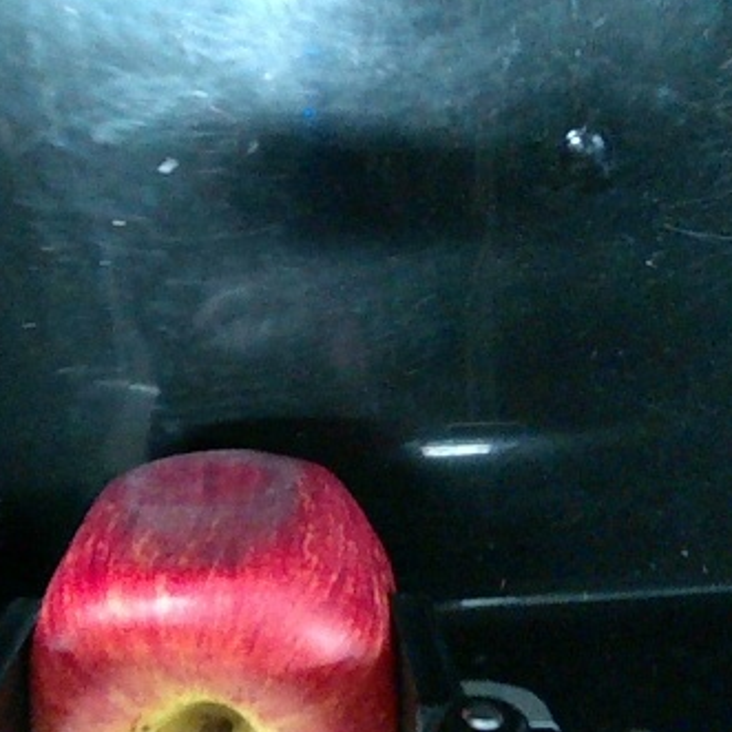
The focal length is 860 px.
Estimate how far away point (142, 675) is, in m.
0.132
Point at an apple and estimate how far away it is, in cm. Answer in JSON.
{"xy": [215, 651], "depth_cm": 13.1}
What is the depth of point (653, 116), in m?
0.171
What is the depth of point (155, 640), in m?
0.132
